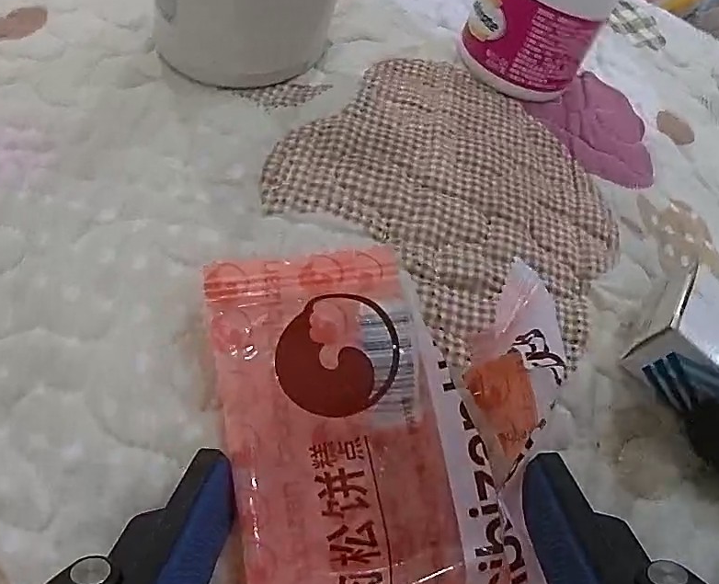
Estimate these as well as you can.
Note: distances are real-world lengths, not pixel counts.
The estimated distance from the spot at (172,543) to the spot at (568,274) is 0.137 m.
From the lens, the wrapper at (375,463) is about 0.115 m away.
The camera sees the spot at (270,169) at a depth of 0.165 m.
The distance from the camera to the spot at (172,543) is 0.083 m.
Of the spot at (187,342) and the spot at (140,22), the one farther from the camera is the spot at (140,22).
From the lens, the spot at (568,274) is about 0.169 m away.
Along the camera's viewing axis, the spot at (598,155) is 0.202 m out.
